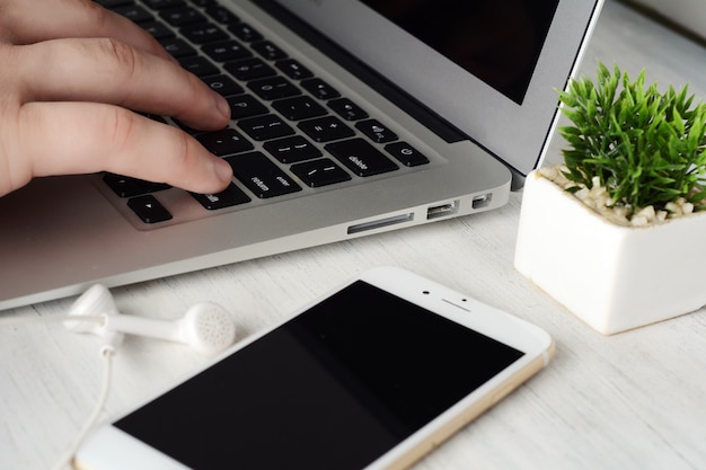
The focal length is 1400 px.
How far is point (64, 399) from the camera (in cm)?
40.9
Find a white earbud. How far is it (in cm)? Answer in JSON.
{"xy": [184, 329], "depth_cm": 42.4}
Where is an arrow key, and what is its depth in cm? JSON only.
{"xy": [149, 209], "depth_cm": 46.5}
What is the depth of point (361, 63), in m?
0.57
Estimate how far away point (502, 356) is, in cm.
41.8
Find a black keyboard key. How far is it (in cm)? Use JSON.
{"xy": [262, 175], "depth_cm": 48.8}
